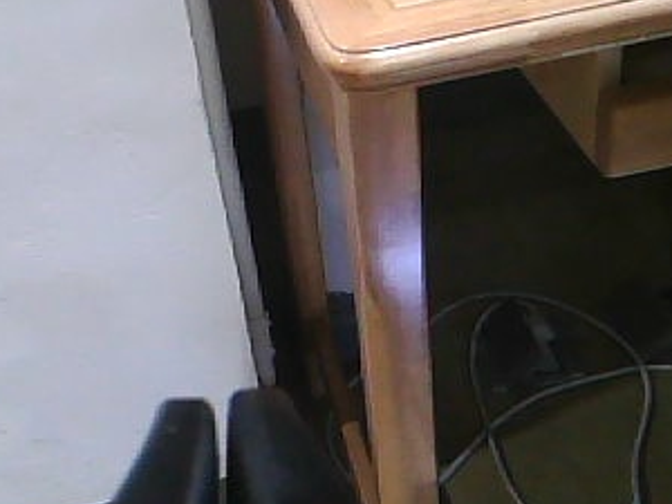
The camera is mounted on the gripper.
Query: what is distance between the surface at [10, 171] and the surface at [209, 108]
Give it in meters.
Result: 0.173 m
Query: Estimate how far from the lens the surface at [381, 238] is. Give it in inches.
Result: 26.0 in
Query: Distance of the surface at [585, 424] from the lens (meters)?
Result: 1.376 m
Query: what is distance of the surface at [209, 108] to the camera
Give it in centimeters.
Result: 90.7 cm
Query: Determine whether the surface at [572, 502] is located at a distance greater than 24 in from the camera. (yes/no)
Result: Yes
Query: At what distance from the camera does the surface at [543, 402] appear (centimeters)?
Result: 140.6 cm
